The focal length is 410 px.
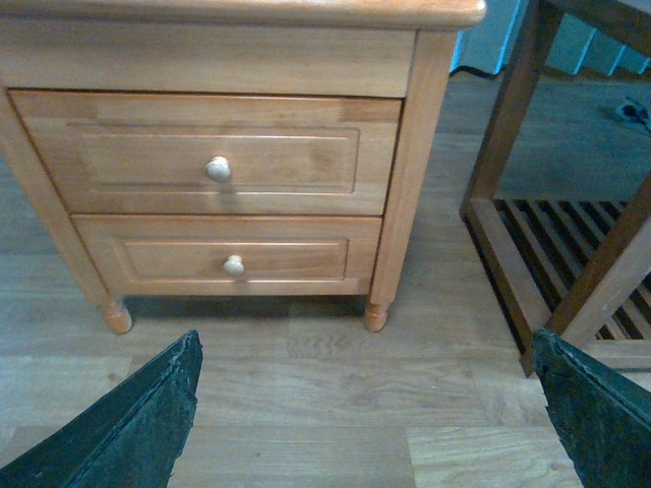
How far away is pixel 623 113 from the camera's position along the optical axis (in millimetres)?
1414

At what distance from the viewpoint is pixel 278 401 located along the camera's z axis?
23.44 inches

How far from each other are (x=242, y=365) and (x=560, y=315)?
0.471 metres

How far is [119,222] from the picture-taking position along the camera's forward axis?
47.8cm

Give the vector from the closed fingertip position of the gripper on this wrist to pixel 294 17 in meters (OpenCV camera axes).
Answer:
(-0.034, -0.210, 0.225)

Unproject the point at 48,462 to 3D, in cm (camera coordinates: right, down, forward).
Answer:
(-4.2, 3.2, 6.0)

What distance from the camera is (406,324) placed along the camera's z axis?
707 mm

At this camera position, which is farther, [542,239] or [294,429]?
[542,239]

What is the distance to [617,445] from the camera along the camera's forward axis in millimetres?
73

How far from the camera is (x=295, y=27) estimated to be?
1.106 feet

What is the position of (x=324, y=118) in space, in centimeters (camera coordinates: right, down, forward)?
(-0.1, -12.9, 39.9)

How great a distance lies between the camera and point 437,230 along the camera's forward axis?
35.48 inches

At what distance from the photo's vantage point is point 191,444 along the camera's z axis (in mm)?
544

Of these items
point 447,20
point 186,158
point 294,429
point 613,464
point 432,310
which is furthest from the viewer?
point 432,310

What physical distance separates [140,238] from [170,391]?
1.519 ft

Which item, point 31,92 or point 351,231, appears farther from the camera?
point 351,231

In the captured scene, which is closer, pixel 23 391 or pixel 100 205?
pixel 100 205

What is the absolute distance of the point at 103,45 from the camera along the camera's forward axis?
0.340 meters

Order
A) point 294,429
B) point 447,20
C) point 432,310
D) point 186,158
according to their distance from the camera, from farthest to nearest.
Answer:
point 432,310, point 294,429, point 186,158, point 447,20

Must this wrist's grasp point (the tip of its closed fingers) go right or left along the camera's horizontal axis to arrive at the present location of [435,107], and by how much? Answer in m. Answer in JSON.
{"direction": "right", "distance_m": 0.100}

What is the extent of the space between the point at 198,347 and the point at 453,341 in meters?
0.649

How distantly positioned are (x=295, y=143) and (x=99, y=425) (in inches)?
14.79

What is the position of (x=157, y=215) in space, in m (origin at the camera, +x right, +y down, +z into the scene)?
(-0.199, -0.040, 0.476)

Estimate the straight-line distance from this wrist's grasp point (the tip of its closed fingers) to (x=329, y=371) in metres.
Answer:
0.561

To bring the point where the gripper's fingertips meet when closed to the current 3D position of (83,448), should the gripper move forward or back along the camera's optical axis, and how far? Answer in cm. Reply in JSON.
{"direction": "back", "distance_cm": 3.8}

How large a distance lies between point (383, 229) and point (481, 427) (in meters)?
0.332

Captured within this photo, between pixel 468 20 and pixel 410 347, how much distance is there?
1.612ft
